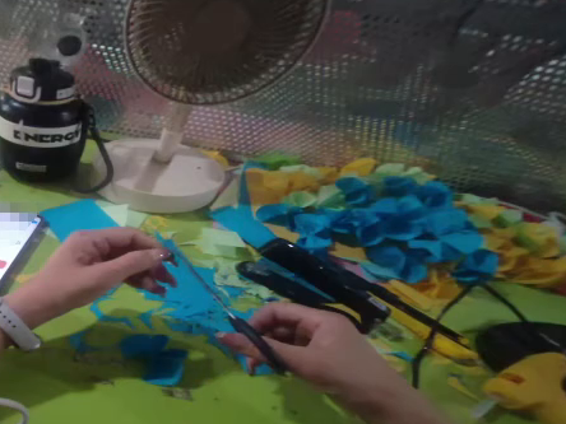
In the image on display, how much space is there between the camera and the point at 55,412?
235 mm

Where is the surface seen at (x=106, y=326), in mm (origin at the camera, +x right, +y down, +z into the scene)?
(-141, 132, 333)

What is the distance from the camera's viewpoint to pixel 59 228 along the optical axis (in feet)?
1.373

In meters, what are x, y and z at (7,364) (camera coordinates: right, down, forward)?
(-0.201, 0.157, 0.251)

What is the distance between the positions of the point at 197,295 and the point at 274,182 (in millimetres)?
304

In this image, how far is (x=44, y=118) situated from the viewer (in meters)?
0.445

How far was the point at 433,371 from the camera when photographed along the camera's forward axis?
1.526 feet

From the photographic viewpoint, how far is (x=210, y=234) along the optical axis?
52.8 centimetres

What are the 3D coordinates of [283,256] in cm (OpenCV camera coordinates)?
(0.4, 6.0, 46.7)

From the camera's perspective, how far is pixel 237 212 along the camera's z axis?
58.9cm

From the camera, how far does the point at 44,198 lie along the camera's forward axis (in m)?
0.465

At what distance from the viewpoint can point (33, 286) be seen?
0.237m

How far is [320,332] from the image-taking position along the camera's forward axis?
0.306 metres
